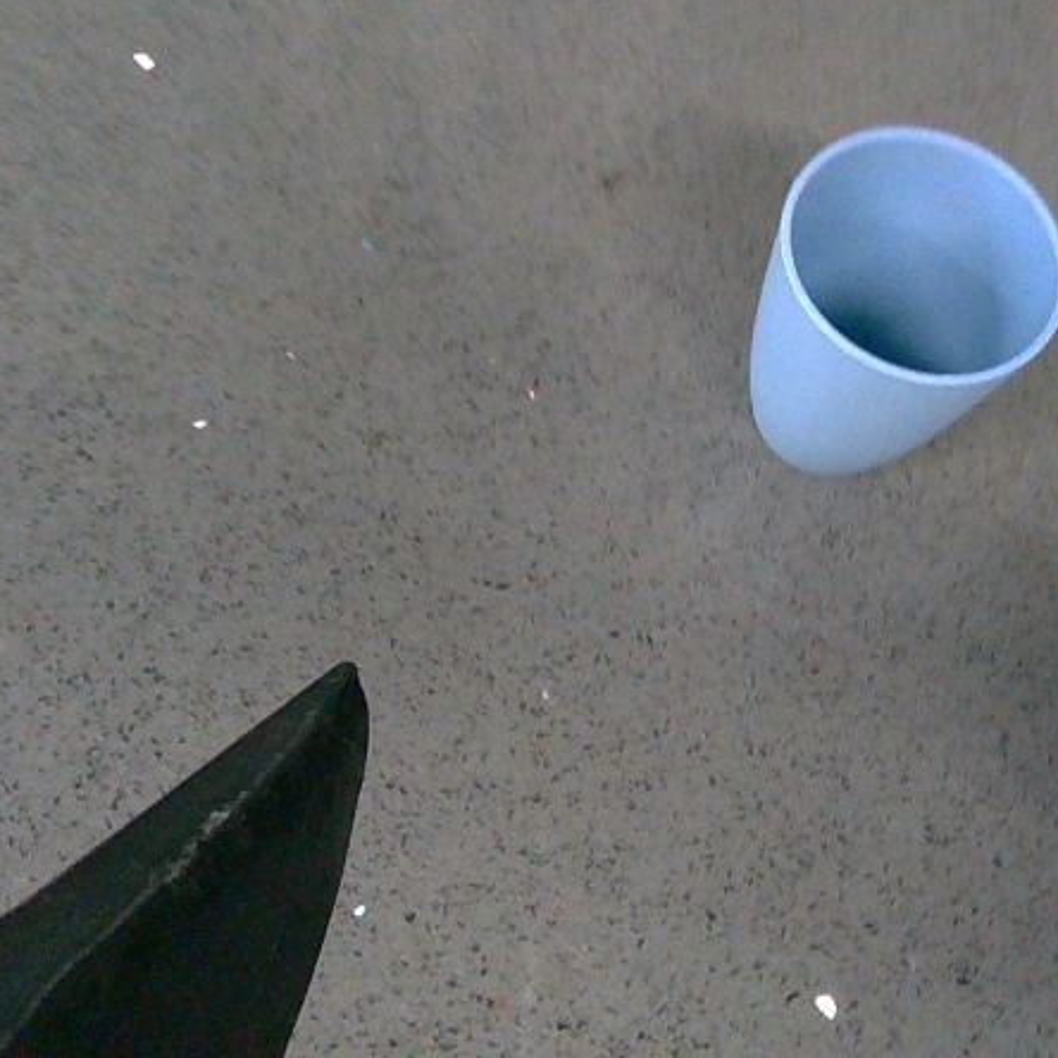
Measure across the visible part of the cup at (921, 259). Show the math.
Physical size ≈ 9.7 cm
Endpoints: (752, 391), (1025, 180)
Size in the image = √((1025 - 752)² + (391 - 180)²) = 345 px
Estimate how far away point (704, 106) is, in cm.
38.7
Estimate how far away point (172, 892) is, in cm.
6.7
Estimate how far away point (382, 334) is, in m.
0.333
